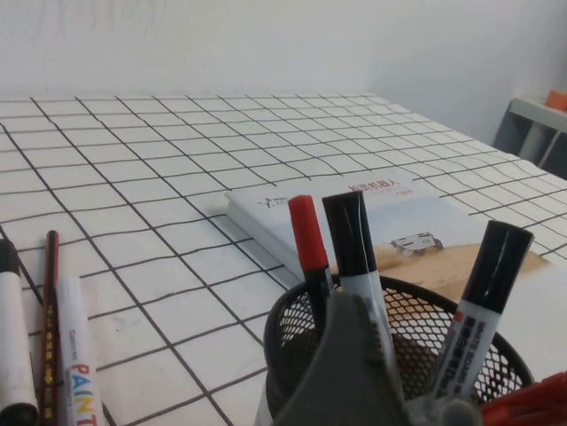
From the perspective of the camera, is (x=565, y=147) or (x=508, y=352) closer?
(x=508, y=352)

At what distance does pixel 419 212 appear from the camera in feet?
1.588

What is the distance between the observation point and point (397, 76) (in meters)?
0.963

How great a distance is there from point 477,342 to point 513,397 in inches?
1.41

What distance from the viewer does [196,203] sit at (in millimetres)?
450

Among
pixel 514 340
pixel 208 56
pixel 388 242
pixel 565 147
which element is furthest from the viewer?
pixel 565 147

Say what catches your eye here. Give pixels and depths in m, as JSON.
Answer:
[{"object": "red pen", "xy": [306, 236], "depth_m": 0.188}, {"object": "holder", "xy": [416, 332], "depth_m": 0.213}, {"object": "marker", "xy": [351, 236], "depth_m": 0.196}]

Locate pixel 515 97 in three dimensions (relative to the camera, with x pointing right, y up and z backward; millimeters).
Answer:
(547, 283, -1249)

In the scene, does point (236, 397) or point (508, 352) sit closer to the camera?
point (508, 352)

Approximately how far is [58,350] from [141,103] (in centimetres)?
43.3

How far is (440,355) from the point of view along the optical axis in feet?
0.628

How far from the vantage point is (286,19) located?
761 millimetres

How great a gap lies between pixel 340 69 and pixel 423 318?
2.355 feet

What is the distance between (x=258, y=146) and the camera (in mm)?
599

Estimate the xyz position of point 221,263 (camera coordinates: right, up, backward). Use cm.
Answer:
(-4.0, -3.1, -37.9)

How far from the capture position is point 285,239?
39.0 cm

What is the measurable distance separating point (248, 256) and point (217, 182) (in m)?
0.125

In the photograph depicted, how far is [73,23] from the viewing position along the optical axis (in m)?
0.593
